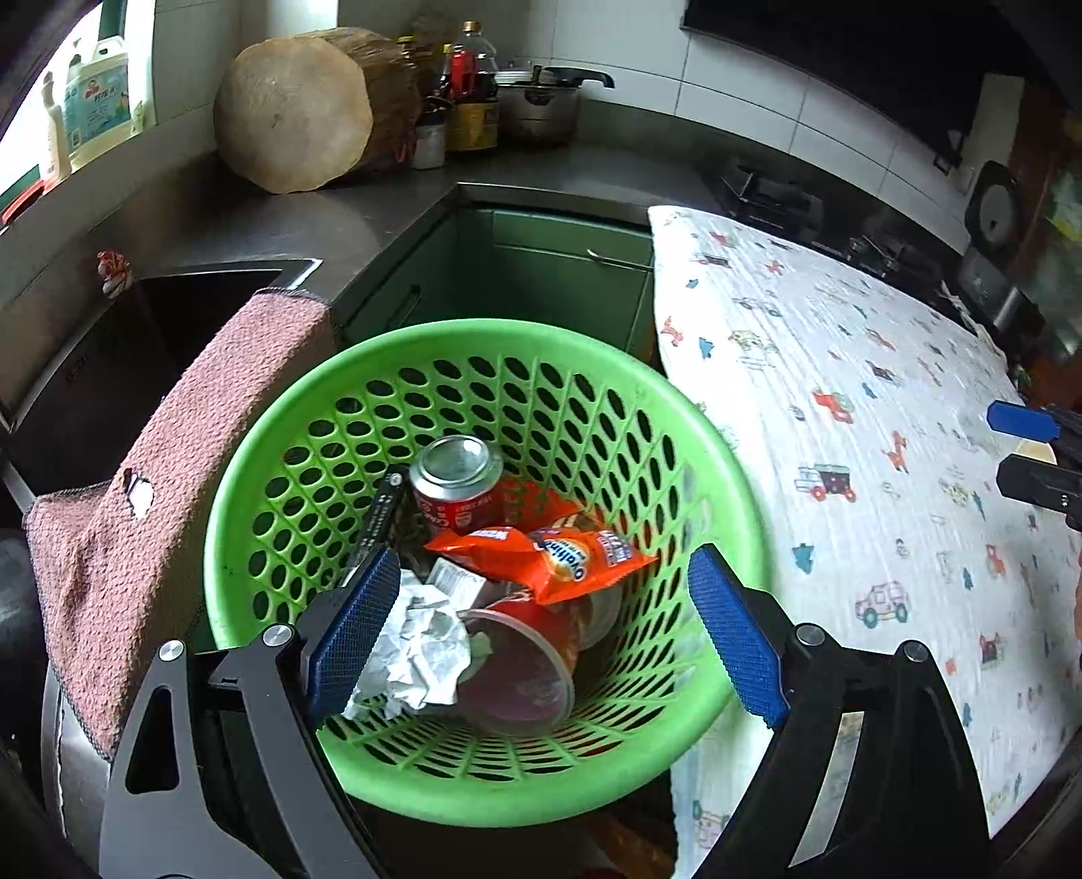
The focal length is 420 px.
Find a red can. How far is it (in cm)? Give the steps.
Position in the image: (456, 474)
Opposite edges: (455, 435), (458, 533)
Size in the image = sqrt((458 - 455)^2 + (533 - 435)^2) = 98 px
Real size ≈ 6.8 cm
Depth = focal length * real size / size in the image = 420 * 6.8 / 98 = 29.1 cm
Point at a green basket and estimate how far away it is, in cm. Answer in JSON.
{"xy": [580, 419], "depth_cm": 28.4}
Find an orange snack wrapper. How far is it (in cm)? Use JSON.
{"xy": [558, 562], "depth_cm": 24.3}
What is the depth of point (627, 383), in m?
0.247
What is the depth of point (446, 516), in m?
0.265
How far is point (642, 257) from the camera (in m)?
0.604
